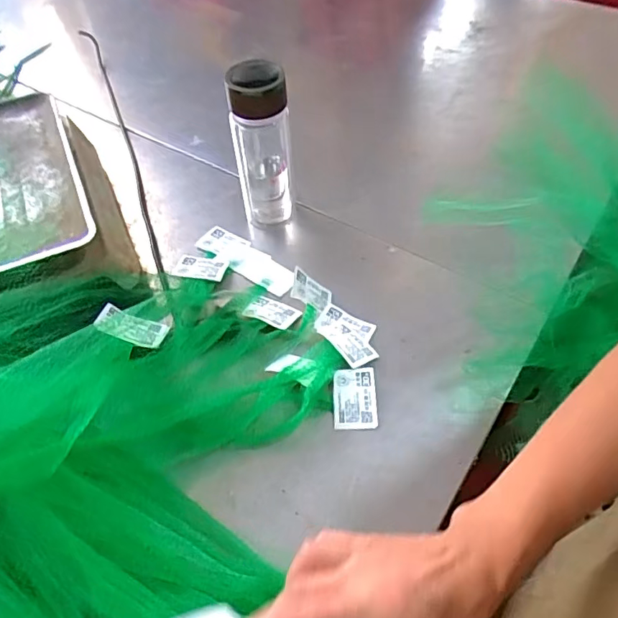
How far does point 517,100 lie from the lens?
0.887m

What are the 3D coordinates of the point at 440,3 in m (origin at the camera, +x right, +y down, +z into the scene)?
(0.255, -0.593, 1.006)

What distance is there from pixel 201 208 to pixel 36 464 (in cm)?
41.0

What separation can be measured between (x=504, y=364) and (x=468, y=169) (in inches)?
14.42

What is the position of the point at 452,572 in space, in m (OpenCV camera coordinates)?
(0.086, 0.158, 0.311)

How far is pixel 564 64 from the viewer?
3.143ft

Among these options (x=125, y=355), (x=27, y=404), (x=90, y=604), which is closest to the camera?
(x=90, y=604)

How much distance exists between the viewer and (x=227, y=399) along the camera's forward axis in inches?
19.24

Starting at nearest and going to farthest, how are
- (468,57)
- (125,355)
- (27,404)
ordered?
(27,404), (125,355), (468,57)

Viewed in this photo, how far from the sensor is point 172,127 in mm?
842

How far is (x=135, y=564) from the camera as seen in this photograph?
38.2 centimetres

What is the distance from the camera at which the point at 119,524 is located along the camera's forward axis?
1.304 feet

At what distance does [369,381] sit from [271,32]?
791mm

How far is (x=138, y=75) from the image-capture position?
89.5 cm

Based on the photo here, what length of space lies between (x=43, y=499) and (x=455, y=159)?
2.225 feet

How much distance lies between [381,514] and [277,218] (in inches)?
15.42

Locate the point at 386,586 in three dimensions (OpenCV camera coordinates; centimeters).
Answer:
(4.4, 15.9, 29.6)

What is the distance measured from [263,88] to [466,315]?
0.329 meters

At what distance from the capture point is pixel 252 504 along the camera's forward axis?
1.551 ft

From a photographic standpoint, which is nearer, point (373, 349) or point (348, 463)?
point (348, 463)

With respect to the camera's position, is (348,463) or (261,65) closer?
(348,463)

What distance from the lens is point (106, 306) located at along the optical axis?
496 mm

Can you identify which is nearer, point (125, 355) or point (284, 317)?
point (125, 355)
